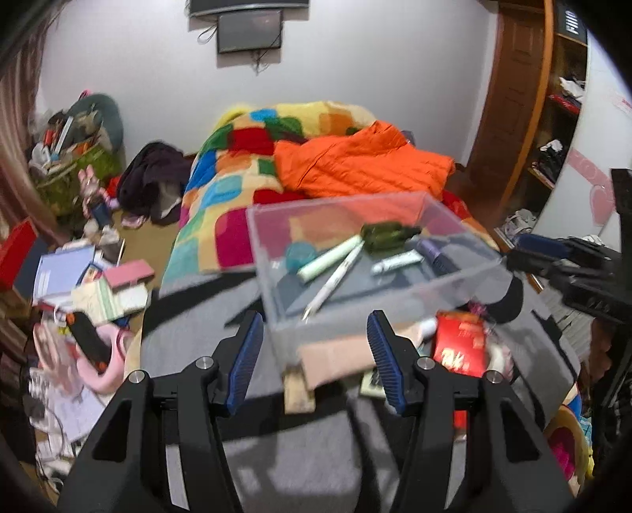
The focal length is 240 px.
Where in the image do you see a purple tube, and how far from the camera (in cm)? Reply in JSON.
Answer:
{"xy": [430, 250], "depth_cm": 31.5}

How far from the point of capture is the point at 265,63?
1182 millimetres

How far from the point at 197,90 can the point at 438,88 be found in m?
1.879

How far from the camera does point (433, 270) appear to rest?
30.8 cm

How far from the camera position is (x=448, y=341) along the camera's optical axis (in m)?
0.195

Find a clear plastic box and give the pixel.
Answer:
(272, 221)

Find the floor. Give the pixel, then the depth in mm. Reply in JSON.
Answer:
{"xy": [137, 242], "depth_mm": 691}

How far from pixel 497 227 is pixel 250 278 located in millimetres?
1685

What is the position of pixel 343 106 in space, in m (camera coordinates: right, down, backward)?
(0.107, -0.587, -0.826)

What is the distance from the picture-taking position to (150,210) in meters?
0.758

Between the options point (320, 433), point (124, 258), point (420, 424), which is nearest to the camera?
point (420, 424)

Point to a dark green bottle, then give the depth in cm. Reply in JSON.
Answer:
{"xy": [385, 233], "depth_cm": 31.9}

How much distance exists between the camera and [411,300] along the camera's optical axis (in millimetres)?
193

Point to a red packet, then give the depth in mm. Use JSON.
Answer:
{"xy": [458, 349], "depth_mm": 186}

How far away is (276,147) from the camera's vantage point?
69.8 cm

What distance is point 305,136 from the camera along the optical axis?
0.807 meters

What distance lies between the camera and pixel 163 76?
100.7 centimetres

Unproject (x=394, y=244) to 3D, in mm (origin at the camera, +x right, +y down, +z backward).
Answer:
(109, -14, -326)

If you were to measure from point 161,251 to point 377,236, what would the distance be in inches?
26.77

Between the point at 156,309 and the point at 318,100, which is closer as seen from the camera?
the point at 156,309

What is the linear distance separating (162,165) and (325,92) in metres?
1.253

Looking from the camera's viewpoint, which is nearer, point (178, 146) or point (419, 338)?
point (419, 338)

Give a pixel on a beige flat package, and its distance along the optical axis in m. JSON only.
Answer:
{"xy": [335, 357], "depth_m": 0.177}
